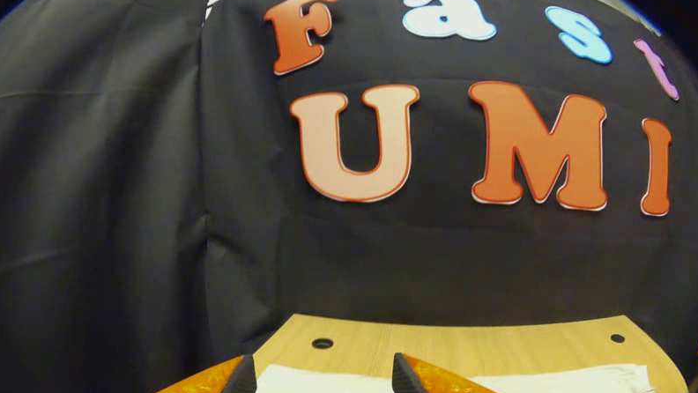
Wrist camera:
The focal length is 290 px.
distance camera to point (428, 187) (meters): 0.61
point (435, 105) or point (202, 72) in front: point (435, 105)
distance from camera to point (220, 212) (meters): 0.73
